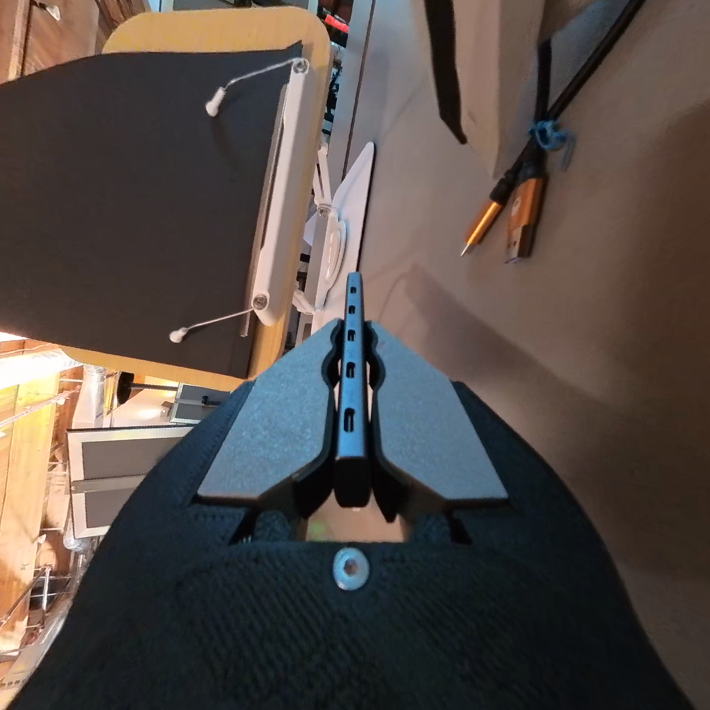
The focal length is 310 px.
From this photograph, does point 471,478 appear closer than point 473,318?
Yes

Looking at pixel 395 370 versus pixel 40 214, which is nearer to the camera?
pixel 395 370

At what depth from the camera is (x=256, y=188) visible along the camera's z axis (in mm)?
263

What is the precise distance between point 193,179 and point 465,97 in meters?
0.259

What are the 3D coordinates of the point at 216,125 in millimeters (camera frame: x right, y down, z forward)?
(-123, -204, 274)

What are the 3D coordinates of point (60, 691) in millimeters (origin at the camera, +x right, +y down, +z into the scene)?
(-39, 44, 42)

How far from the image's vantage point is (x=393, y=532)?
18.9 centimetres

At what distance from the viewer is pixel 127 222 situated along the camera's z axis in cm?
28.9

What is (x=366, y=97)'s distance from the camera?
15.55 inches

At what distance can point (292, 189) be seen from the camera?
246 mm

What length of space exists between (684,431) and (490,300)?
81mm

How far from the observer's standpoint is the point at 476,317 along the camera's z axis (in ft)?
0.486

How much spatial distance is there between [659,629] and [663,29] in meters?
0.165

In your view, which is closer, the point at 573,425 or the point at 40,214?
the point at 573,425

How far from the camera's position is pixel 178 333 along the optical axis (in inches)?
10.29

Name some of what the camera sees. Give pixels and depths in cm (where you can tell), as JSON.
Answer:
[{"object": "blue tie", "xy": [546, 133]}, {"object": "black panel", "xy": [124, 201], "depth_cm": 29.1}, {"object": "slim grey hub", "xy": [352, 365], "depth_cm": 10.2}, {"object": "black strap", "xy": [445, 61], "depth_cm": 12.4}]

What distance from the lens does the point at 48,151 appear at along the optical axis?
1.059 ft

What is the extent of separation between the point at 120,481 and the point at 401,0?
2.955 ft
